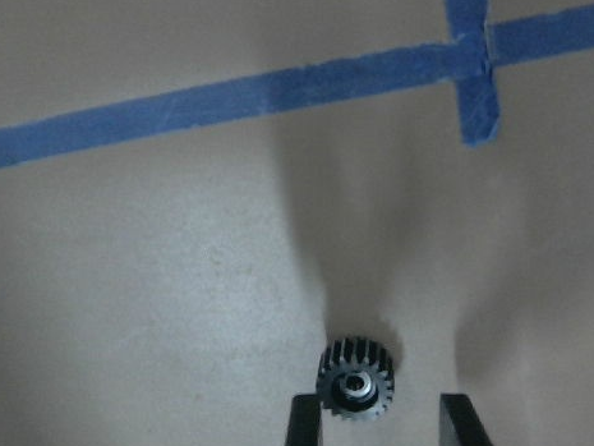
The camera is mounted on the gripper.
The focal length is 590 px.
The image puts the spot at pixel (520, 435) at a depth of 17 cm.
In camera coordinates, the spot at pixel (305, 53) has a depth of 14 cm.
By my estimate, the little bearing gear seen at (354, 376) is 16 cm from the camera.
Looking through the camera, the spot at pixel (18, 83) is about 16 cm away.
The spot at pixel (544, 160) sits 15 cm from the camera.
The direct distance between the spot at pixel (27, 130) and the spot at pixel (305, 53) works out to 8 cm.
The scene depth at the spot at pixel (27, 130) is 16 cm.
